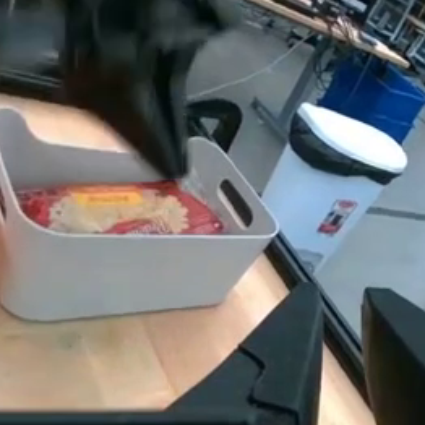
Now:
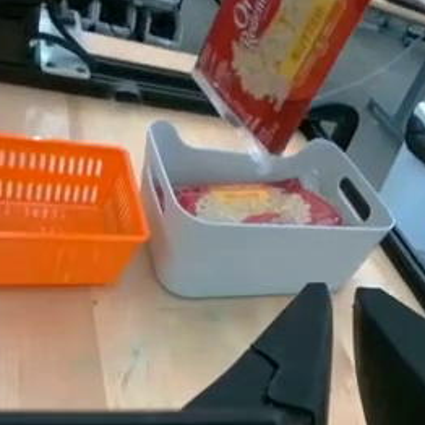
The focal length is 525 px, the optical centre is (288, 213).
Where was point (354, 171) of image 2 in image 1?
[235, 172]
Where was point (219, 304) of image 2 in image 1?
[78, 327]
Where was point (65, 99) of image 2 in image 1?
out of view
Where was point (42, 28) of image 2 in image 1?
out of view
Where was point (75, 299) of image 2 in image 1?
out of view
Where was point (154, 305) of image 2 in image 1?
out of view
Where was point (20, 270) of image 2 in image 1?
out of view
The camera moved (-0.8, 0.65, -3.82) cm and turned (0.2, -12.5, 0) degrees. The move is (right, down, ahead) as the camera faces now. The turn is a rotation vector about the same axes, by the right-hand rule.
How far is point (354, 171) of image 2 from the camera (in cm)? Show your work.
Match in image 1: (235, 172)
Lens distortion: small
Corrected for the turn = (235, 172) rotated by (-0.2, 12.5, 0) degrees = (350, 174)
Disparity in x = 350 - 354 = -4 px, too small to triangulate
Depth by eye ≈ 49.4 cm
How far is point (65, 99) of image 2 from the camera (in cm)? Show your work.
Match in image 1: out of view, so can't triangulate
Depth by eye ≈ 55.1 cm
